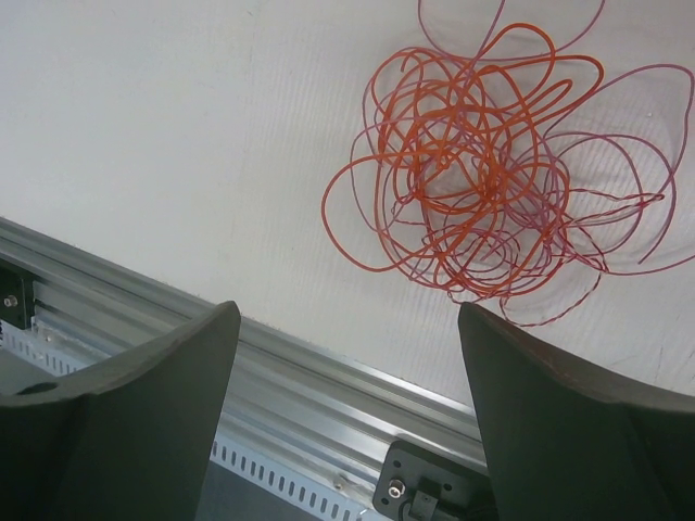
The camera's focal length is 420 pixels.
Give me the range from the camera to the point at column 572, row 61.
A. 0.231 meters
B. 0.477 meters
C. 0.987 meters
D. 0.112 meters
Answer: A. 0.231 meters
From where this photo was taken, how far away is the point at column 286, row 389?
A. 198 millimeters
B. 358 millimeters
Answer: B. 358 millimeters
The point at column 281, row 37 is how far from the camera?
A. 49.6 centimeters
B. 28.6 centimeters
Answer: B. 28.6 centimeters
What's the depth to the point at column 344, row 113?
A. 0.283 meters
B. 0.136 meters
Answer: A. 0.283 meters
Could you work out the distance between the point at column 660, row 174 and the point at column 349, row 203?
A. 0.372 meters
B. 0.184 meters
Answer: B. 0.184 meters
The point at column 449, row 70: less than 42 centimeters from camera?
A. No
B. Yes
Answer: B. Yes
